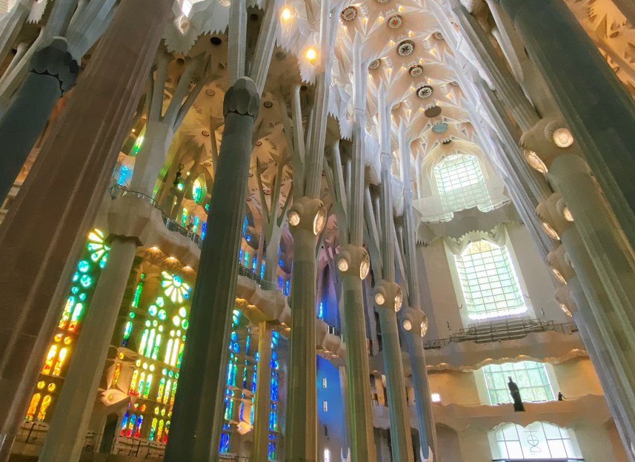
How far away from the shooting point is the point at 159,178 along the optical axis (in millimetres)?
15964

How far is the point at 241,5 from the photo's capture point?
31.8ft

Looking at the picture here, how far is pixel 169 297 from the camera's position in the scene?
1577 centimetres

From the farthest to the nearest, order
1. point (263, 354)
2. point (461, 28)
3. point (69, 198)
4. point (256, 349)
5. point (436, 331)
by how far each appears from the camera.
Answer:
point (436, 331) → point (256, 349) → point (263, 354) → point (461, 28) → point (69, 198)

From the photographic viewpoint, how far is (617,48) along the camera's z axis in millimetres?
14207

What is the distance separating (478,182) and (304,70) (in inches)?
615

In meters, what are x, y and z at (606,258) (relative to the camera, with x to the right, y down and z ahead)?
(4.38, 0.37, 7.33)

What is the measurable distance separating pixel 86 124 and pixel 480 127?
17.5 m

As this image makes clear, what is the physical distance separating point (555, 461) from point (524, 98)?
15.9 m

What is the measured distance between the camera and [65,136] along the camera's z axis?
440cm

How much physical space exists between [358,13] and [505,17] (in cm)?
1103

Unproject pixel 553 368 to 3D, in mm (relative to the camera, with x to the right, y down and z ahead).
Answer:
(9958, 5684, 20771)

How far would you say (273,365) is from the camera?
63.4 feet

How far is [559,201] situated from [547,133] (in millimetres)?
2202

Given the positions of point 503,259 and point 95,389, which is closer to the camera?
point 95,389

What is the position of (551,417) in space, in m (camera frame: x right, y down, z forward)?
(9.30, 7.33, 19.83)

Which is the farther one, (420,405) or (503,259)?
(503,259)

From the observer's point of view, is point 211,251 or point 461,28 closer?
point 211,251

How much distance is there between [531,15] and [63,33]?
8.19 m

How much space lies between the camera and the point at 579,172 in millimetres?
7954

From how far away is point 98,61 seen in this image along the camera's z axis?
4.90 meters

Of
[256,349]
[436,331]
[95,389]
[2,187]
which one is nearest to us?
[2,187]

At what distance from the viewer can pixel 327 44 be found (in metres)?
14.5
